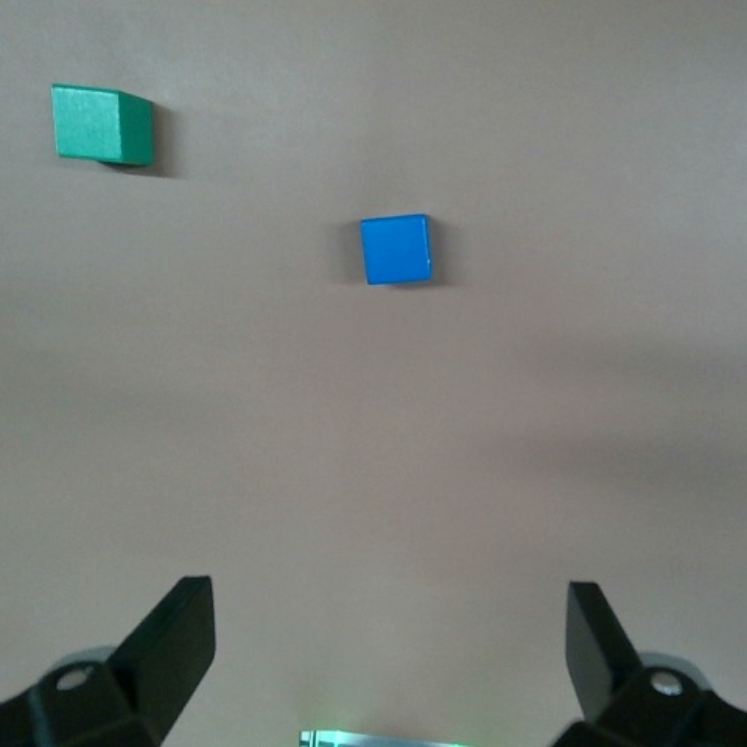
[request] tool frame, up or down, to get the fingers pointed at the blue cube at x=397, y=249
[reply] up
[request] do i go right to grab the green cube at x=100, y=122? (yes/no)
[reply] no
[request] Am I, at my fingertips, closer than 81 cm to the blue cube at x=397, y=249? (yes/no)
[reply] yes
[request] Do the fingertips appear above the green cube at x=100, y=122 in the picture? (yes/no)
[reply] no
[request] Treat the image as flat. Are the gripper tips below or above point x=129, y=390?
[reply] below
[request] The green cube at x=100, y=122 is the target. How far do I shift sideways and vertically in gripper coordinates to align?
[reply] 22.9 cm left / 21.1 cm up
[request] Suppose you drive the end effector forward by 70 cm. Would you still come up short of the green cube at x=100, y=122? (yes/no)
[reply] no
